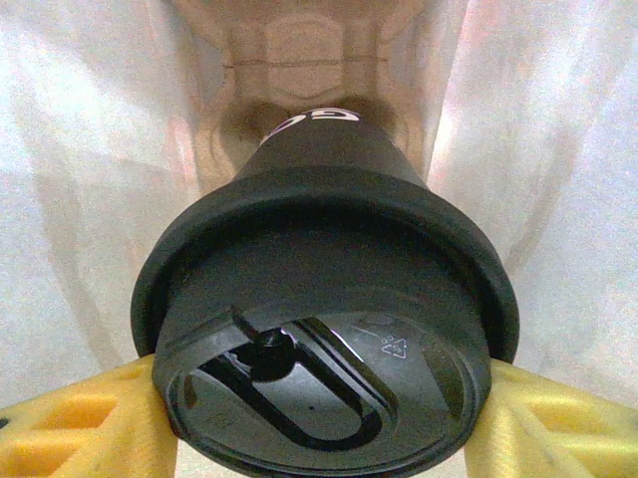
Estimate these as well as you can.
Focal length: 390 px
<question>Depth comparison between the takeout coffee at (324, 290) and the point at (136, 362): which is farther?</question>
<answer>the point at (136, 362)</answer>
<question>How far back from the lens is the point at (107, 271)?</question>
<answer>around 27.2 cm</answer>
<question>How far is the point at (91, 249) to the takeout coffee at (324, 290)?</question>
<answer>around 25.0 cm</answer>
